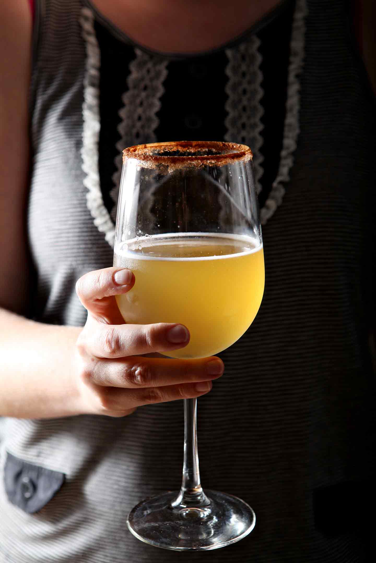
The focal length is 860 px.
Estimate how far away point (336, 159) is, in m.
0.644
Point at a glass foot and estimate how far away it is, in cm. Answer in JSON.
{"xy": [191, 522], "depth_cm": 50.2}
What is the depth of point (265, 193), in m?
0.634
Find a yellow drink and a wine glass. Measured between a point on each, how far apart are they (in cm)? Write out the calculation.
Yellow drink: pixel (194, 286), depth ≈ 45.7 cm
Wine glass: pixel (195, 293), depth ≈ 45.8 cm
Difference across the image ≈ 0.4 cm
Depth difference = 45.8 - 45.7 = 0.1 cm
Total distance = sqrt(difference across the image^2 + depth difference^2) = sqrt(0.4^2 + 0.1^2) = 0.4 cm
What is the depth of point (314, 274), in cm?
64.9
